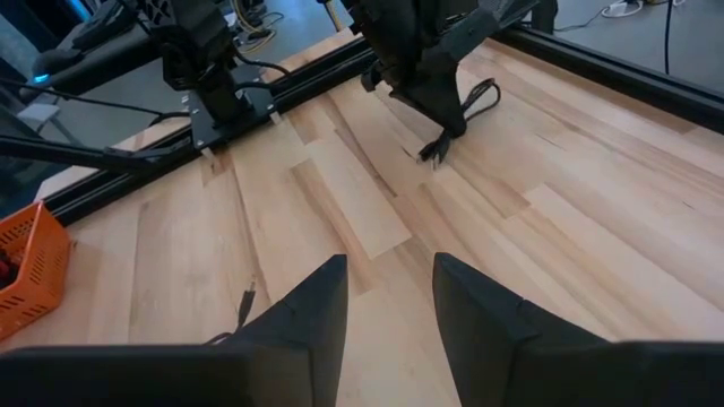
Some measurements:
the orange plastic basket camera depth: 0.400 m
